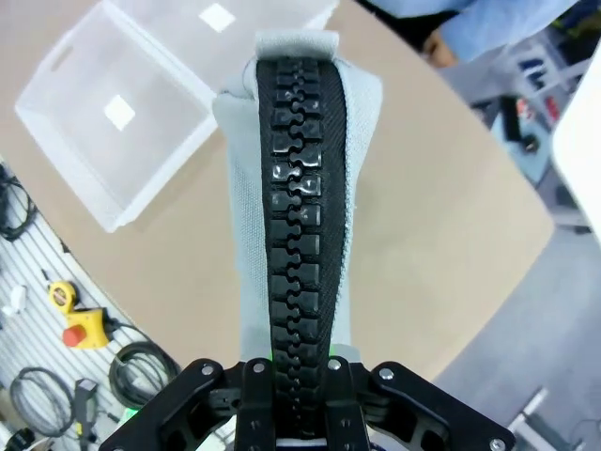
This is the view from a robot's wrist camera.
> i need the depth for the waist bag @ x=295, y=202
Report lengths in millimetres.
82mm
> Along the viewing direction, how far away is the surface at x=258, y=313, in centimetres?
12.5cm
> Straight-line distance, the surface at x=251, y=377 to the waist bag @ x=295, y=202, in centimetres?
5.6cm
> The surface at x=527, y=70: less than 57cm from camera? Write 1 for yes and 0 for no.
0
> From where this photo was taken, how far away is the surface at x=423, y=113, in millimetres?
465mm
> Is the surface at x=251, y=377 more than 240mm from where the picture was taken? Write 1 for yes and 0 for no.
0
